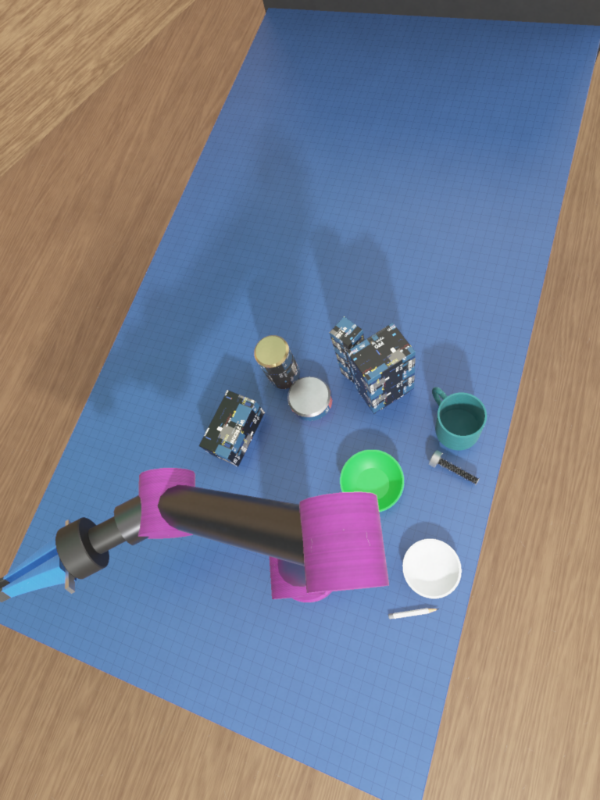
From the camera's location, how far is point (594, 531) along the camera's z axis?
1554 mm

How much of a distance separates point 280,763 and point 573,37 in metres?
1.999

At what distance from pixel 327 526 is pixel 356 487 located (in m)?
0.486

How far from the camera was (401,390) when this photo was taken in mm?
1020

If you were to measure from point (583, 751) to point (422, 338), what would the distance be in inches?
46.23

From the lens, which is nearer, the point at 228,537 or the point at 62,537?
the point at 228,537

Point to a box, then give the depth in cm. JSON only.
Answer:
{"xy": [232, 428], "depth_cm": 101.7}

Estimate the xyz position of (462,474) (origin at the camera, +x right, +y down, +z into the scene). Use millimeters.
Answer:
(288, 133, 963)

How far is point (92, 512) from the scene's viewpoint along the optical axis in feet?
3.581

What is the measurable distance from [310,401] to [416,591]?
39.0 centimetres

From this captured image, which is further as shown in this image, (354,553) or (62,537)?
(62,537)

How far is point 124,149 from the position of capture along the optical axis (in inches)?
94.74

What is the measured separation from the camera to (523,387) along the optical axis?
1728mm

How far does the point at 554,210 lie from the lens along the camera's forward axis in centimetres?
112.5

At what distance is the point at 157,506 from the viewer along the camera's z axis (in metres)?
0.770

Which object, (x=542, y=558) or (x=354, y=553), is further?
(x=542, y=558)

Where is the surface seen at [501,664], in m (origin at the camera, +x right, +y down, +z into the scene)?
(0.553, 0.727, 1.488)

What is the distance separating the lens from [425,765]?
0.847 meters
